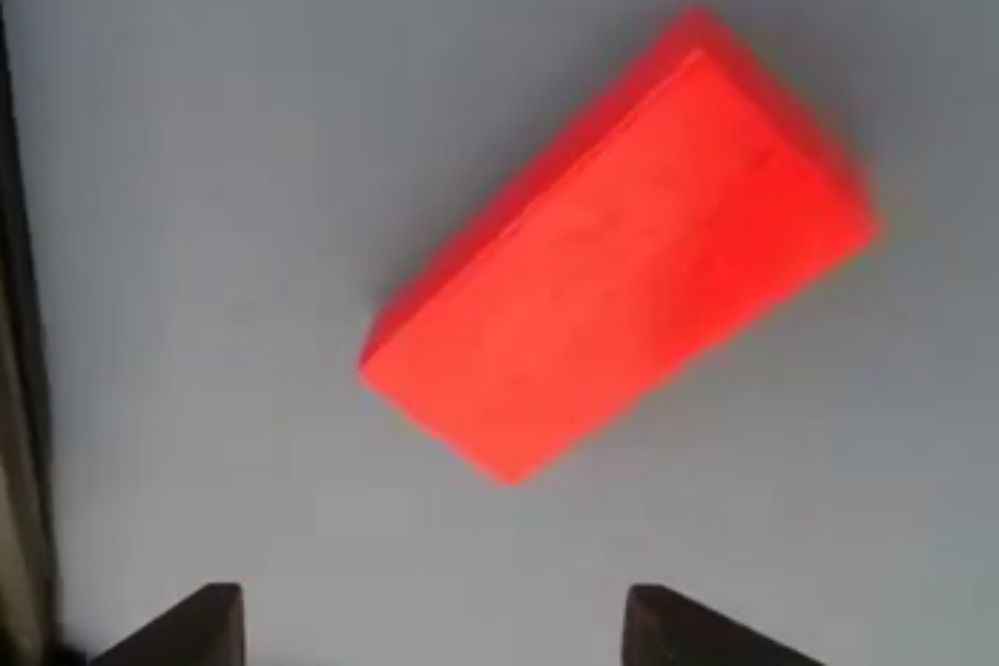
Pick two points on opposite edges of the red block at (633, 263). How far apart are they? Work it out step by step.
Physical size ≈ 5.9 cm
Opposite edges: (449, 442), (798, 104)
Size in pixels = √((798 - 449)² + (442 - 104)²) = 486 px
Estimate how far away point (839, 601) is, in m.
0.15
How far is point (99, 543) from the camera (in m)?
0.19
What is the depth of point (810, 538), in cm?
14.3
